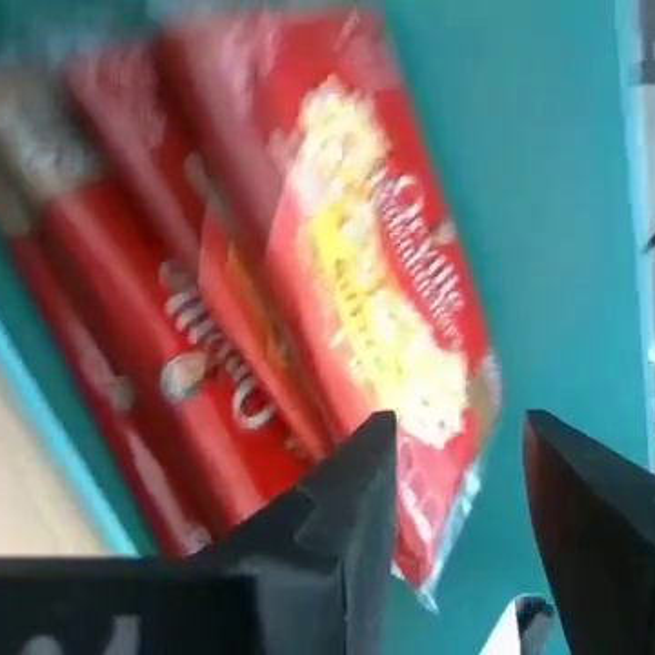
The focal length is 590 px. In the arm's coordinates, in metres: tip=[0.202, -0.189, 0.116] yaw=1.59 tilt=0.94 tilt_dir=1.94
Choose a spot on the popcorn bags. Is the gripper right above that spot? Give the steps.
Popcorn bags: pixel (324, 312)
Going straight down, the gripper lands at: (202, 381)
Offset right in the image ~ 0.018 m
Offset up in the image ~ 0.020 m
Image right, in the arm's axes = (cos(yaw), sin(yaw)) = (cos(1.59), sin(1.59)) = (-0.019, 1.000)
Image up, in the arm's axes = (-sin(yaw), cos(yaw)) = (-1.000, -0.019)
Move = offset right * image right + offset up * image up = 0.018 * (-0.019, 1.000) + 0.020 * (-1.000, -0.019) = (-0.020, 0.018) m
Target = tip + move = (0.202, -0.189) + (-0.020, 0.018) = (0.182, -0.171) m
Length of the move = sqrt((-0.020)**2 + 0.018**2) = 0.027 m
Lined up (within 0.02 m)? 0.027 >= 0.02, so no
